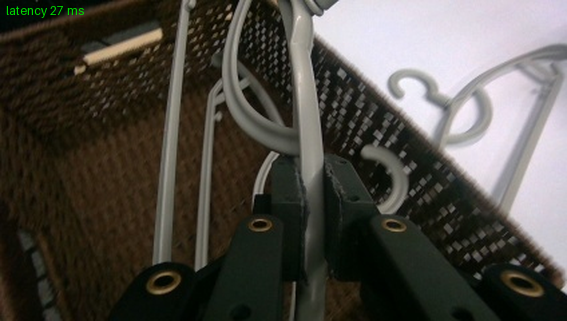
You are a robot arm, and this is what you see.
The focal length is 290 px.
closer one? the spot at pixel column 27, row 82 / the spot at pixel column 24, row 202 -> The spot at pixel column 24, row 202
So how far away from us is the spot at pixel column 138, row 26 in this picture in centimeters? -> Around 28.4 cm
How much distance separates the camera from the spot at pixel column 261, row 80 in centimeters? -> Around 36.2 cm
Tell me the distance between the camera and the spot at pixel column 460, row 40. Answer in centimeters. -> Around 45.8 cm
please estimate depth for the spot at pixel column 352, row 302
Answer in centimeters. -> Around 26.1 cm
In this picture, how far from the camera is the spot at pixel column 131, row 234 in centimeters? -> Around 27.8 cm
